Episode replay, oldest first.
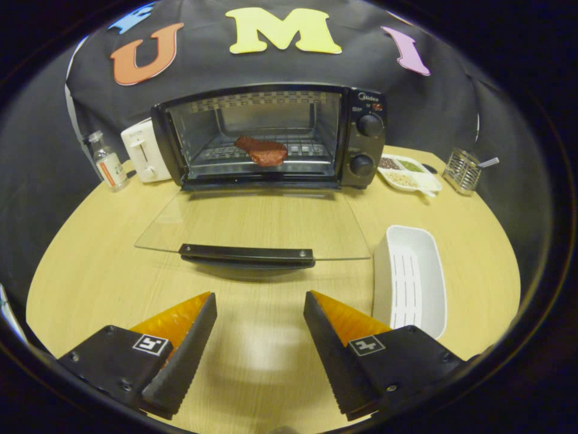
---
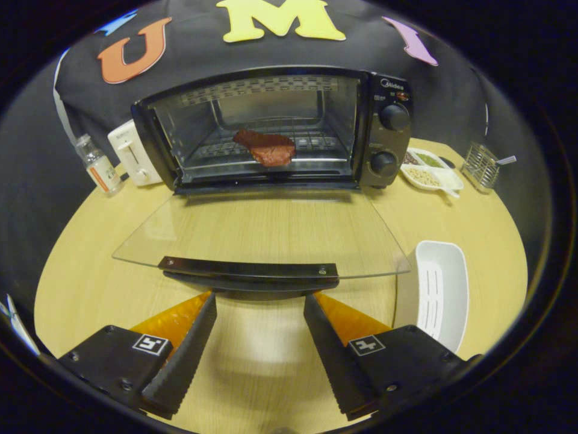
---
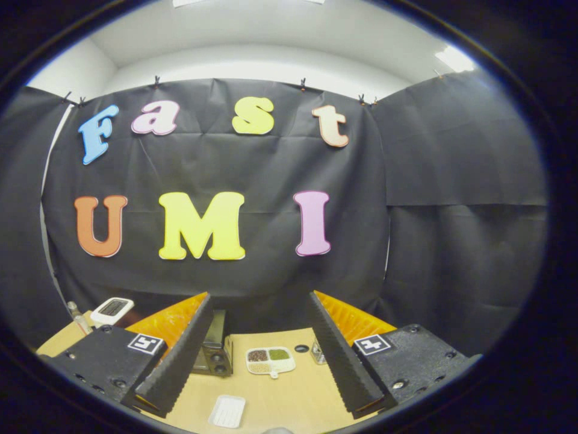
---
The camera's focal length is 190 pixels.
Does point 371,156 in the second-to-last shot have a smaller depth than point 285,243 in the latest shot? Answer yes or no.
Yes
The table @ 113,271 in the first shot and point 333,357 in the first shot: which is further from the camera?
The table @ 113,271 in the first shot
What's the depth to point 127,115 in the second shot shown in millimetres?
376 mm
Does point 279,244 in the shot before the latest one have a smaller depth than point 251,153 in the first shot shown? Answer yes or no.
Yes
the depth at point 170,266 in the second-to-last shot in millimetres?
145 mm
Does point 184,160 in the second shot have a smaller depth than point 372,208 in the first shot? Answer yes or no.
Yes
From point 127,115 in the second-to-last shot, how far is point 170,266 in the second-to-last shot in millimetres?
653 mm
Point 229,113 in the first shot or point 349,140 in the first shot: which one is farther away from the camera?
Point 229,113 in the first shot
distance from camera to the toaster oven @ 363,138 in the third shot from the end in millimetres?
245 mm
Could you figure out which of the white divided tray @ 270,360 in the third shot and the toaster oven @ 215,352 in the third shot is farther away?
The white divided tray
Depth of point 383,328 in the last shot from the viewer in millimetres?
84 mm
